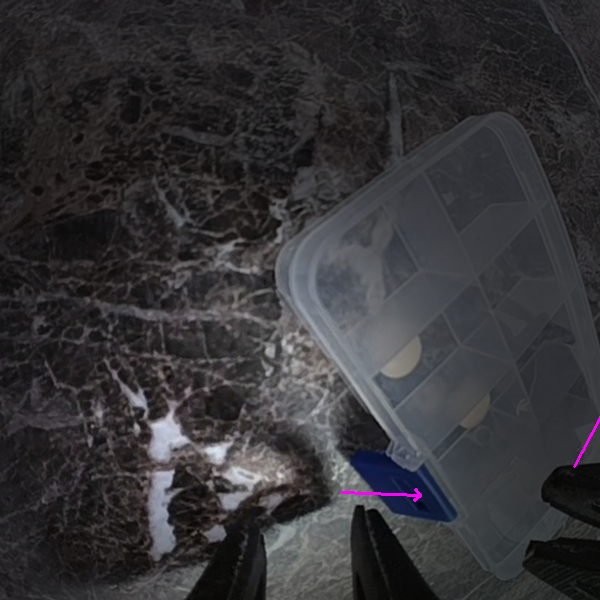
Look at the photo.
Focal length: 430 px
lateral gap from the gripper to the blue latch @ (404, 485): right: 22 mm
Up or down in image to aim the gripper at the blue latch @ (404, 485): up
